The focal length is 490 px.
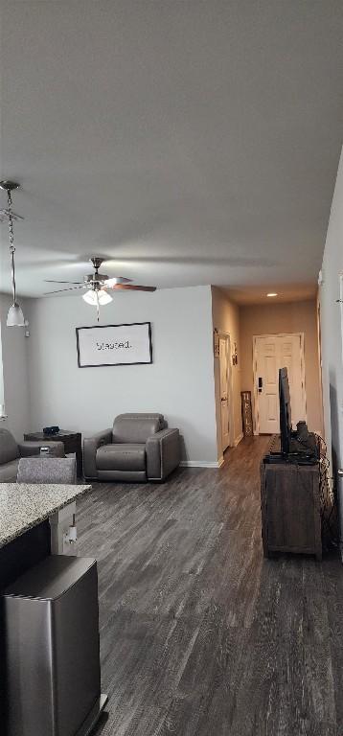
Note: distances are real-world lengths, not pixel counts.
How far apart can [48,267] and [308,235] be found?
2666mm

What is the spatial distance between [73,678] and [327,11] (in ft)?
8.21

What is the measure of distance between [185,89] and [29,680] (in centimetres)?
234

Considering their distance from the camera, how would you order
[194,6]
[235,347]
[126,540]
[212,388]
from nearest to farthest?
[194,6], [126,540], [212,388], [235,347]

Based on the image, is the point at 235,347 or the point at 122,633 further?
the point at 235,347

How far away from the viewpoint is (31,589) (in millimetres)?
1840

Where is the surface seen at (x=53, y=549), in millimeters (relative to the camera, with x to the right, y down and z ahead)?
(-563, 863, 2334)

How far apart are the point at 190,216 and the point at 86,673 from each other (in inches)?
114

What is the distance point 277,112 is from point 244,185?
871 mm

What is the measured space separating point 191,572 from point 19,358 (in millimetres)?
4956

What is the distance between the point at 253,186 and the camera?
3.11m

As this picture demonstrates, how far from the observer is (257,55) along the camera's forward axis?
179 centimetres

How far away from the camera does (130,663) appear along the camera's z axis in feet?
7.98

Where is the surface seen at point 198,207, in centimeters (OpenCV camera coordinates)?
(19, -112, 344)

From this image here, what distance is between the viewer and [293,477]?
3.63 meters

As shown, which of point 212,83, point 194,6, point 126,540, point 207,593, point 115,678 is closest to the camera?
point 194,6

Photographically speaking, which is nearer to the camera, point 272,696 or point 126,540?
point 272,696

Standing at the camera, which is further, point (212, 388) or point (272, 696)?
point (212, 388)

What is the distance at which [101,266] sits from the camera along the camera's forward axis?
5316mm

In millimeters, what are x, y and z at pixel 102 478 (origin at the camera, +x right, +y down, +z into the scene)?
(-897, 1450, 6430)

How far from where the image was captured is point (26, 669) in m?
1.79

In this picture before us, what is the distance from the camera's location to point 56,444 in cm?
626

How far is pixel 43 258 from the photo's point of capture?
4.75 metres
